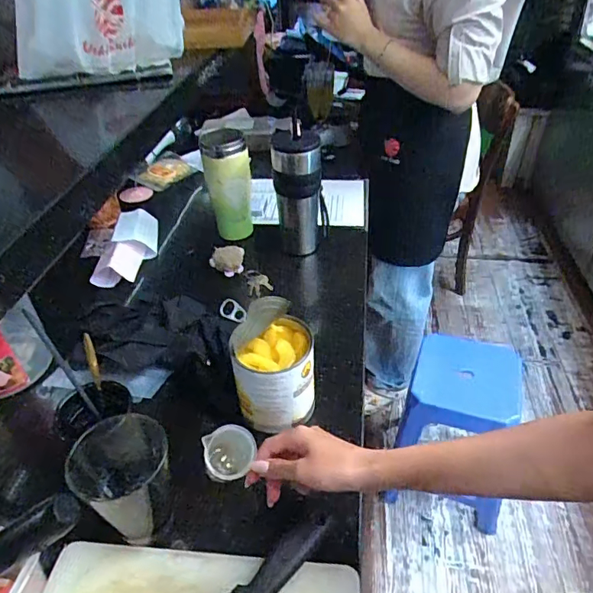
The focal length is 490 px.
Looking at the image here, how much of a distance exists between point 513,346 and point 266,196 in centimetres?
131.7

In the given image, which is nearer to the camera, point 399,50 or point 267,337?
point 267,337

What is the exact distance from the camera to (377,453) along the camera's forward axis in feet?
1.491

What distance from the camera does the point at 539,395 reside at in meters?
1.689

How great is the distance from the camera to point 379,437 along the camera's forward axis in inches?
63.41

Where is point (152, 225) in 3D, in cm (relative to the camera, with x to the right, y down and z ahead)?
(-28.8, -14.3, 97.1)

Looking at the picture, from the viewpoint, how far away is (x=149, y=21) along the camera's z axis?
2.412ft

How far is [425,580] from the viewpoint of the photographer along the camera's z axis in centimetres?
125.0

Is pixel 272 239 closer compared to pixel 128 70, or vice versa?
pixel 128 70

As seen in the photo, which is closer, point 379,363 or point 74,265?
point 74,265

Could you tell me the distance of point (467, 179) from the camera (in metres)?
1.322

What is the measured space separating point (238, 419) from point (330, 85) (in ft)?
3.174

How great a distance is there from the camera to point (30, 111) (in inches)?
30.62

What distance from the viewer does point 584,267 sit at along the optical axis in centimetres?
224.3

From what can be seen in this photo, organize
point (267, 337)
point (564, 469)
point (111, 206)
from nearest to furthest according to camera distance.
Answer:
point (564, 469) → point (267, 337) → point (111, 206)

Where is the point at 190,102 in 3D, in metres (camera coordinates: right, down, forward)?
(-0.291, -0.534, 1.335)

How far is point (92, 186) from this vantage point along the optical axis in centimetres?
100.1

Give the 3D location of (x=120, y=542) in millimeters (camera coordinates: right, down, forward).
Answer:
(-181, 254, 500)

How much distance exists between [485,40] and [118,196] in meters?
0.802

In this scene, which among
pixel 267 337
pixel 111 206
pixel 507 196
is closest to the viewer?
pixel 267 337

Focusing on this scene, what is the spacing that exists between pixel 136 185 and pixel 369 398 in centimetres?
99.3

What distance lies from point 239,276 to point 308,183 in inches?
8.01

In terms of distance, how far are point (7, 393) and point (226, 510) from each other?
0.357m
